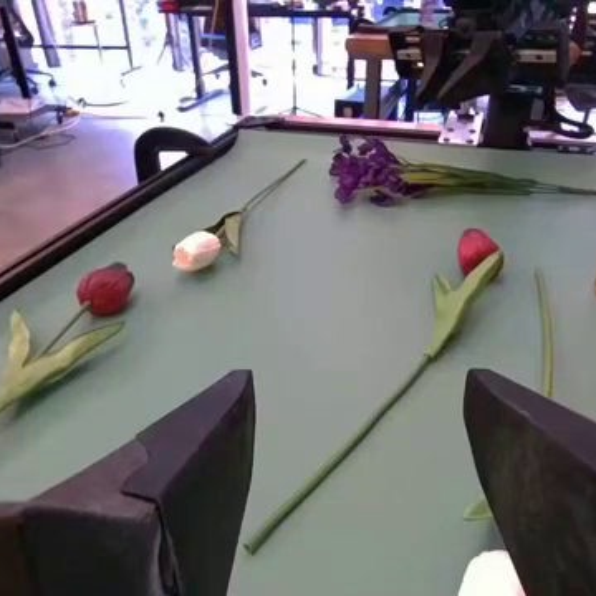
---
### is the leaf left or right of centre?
left

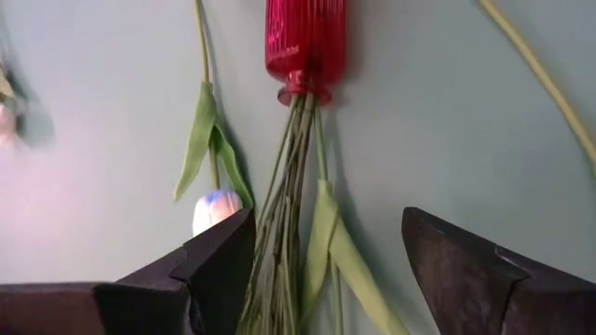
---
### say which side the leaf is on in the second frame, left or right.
left

